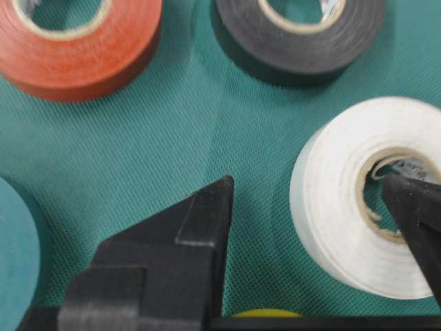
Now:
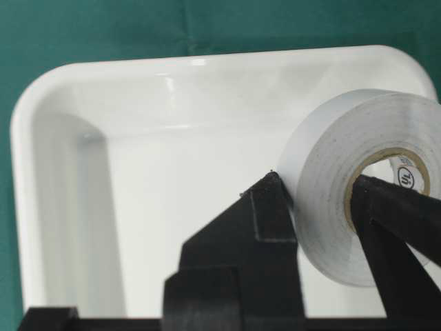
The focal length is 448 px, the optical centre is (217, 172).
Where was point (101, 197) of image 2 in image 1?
out of view
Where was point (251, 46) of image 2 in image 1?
out of view
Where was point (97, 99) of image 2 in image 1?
out of view
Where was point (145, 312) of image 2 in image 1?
out of view
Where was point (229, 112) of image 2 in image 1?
out of view
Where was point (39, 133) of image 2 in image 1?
out of view
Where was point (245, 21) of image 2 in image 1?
out of view
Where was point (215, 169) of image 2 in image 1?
out of view
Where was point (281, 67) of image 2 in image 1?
out of view
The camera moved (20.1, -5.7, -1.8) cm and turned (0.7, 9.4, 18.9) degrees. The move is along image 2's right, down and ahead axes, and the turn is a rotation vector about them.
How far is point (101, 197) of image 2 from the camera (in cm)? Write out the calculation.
Match in image 1: out of view, so can't triangulate
Estimated depth: about 24.3 cm
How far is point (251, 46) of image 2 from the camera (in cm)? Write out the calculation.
Match in image 1: out of view, so can't triangulate
Estimated depth: about 27.7 cm
